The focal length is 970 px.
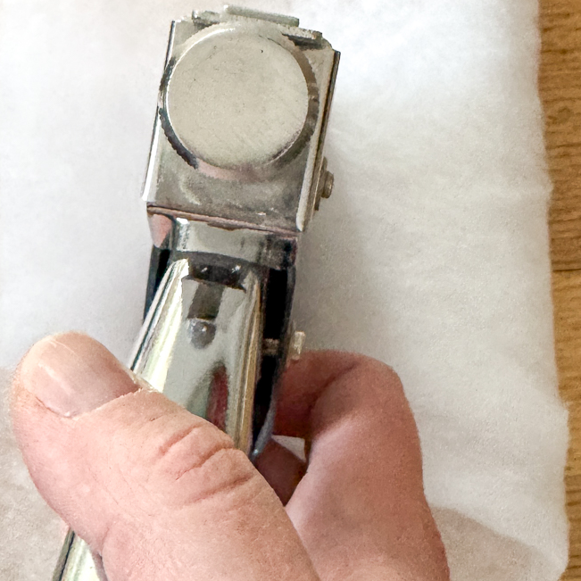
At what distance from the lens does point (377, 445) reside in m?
0.22

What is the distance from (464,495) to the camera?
258 millimetres

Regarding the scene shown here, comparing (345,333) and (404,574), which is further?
(345,333)

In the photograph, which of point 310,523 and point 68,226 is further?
point 68,226

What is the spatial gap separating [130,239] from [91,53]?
50 millimetres

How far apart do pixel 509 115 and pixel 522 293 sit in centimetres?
5

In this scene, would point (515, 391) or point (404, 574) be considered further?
point (515, 391)

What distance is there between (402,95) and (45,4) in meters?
0.10

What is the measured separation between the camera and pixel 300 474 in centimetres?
25

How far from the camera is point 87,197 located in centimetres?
25

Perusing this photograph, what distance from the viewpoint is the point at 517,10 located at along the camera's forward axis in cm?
26

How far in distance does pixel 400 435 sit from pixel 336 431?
0.01 meters

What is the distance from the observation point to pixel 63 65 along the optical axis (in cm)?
25

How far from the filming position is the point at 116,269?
251mm

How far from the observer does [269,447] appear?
0.81 ft

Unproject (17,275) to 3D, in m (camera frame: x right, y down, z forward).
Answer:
(-0.07, 0.00, 0.25)

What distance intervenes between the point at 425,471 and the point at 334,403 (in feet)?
0.15

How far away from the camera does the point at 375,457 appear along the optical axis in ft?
0.71

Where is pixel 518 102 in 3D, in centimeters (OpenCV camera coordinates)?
(6, -5, 26)

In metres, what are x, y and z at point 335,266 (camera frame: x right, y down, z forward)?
(0.01, -0.01, 0.26)

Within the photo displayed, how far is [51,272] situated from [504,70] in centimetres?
13
